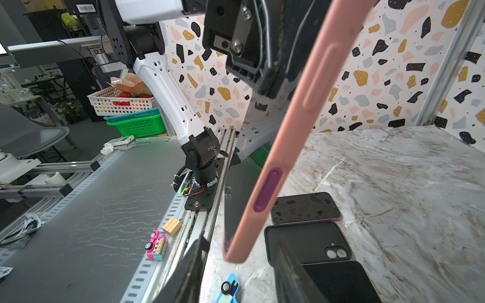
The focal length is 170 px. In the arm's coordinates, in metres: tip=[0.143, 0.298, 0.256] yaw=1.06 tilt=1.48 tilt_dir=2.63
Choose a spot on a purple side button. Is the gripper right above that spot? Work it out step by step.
Purple side button: pixel (275, 174)
Spot straight below the gripper: (236, 246)
Gap right in the picture ≈ 0.019 m
Gap up in the picture ≈ -0.005 m (measured parallel to the ground, though from here the point appears above the landing spot)
Picture right, in the arm's axes = (cos(yaw), sin(yaw)) = (cos(1.06), sin(1.06)) = (0.489, 0.872)
Picture up, in the arm's axes = (-sin(yaw), cos(yaw)) = (-0.872, 0.489)
Move = gap right * picture right + gap up * picture up = 0.019 * (0.489, 0.872) + (-0.005) * (-0.872, 0.489) = (0.014, 0.014) m
Goal = tip + move = (0.143, 0.298) + (0.014, 0.014) = (0.157, 0.312) m
Distance to move = sqrt(0.014^2 + 0.014^2) = 0.01980 m
Lined up (within 0.02 m)? 0.01980 < 0.02, so yes
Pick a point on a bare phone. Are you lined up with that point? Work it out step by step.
Bare phone: pixel (309, 207)
Spot straight below the gripper: (236, 246)
Gap right in the picture ≈ 0.143 m
Gap up in the picture ≈ 0.206 m
Picture right, in the arm's axes = (cos(yaw), sin(yaw)) = (cos(1.06), sin(1.06)) = (0.489, 0.872)
Picture up, in the arm's axes = (-sin(yaw), cos(yaw)) = (-0.872, 0.489)
Move = gap right * picture right + gap up * picture up = 0.143 * (0.489, 0.872) + 0.206 * (-0.872, 0.489) = (-0.110, 0.225) m
Goal = tip + move = (0.143, 0.298) + (-0.110, 0.225) = (0.033, 0.523) m
Distance to move = sqrt((-0.110)^2 + 0.225^2) = 0.250 m
Lined up (within 0.02 m)? 0.250 >= 0.02, so no
